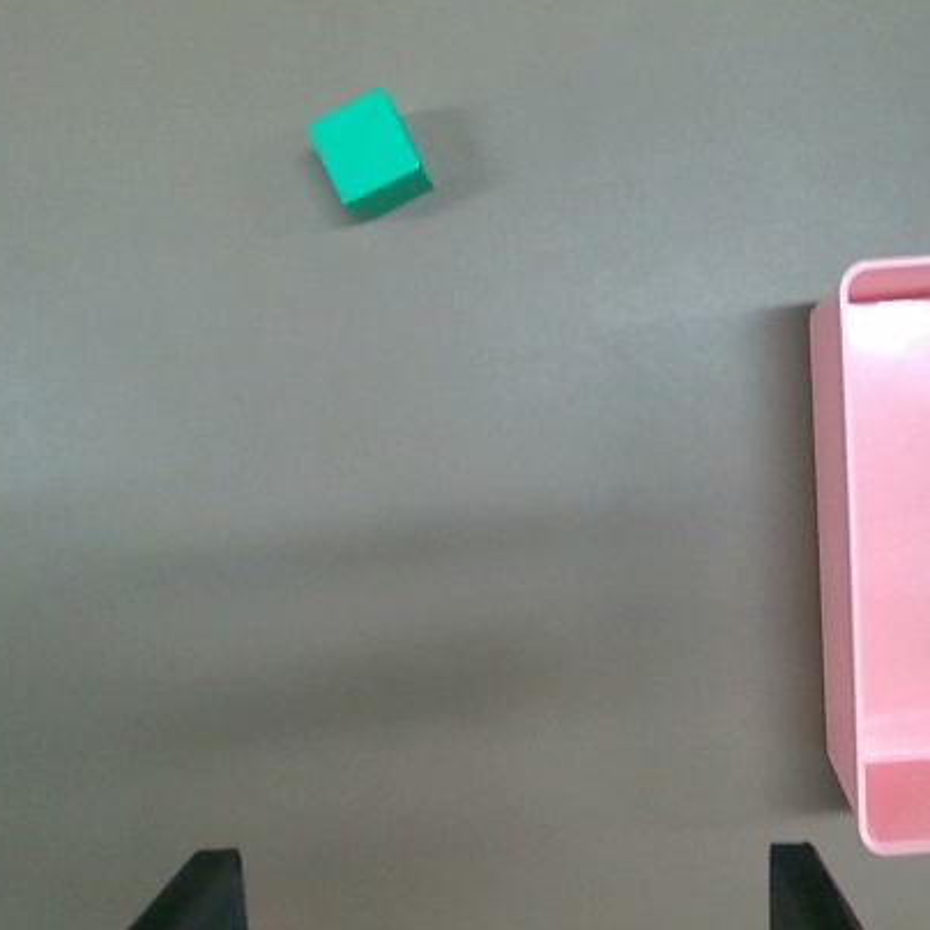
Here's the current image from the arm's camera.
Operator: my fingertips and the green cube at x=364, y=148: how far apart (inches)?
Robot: 17.6
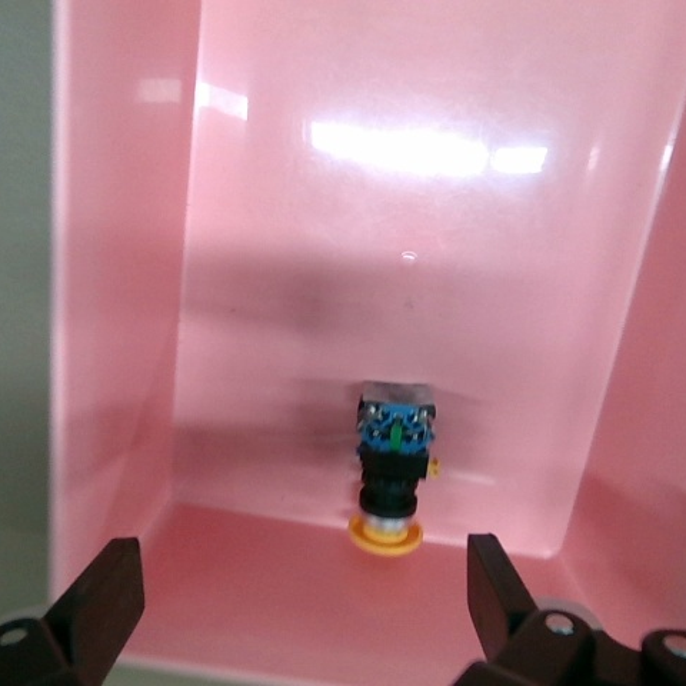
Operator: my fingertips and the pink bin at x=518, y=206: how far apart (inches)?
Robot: 7.3
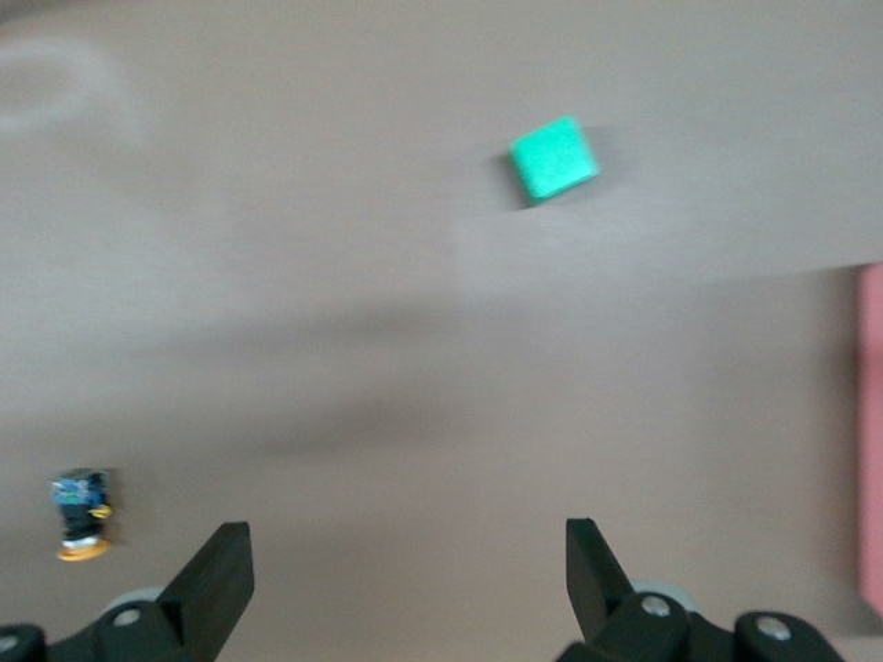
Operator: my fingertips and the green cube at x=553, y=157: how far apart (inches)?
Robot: 13.0
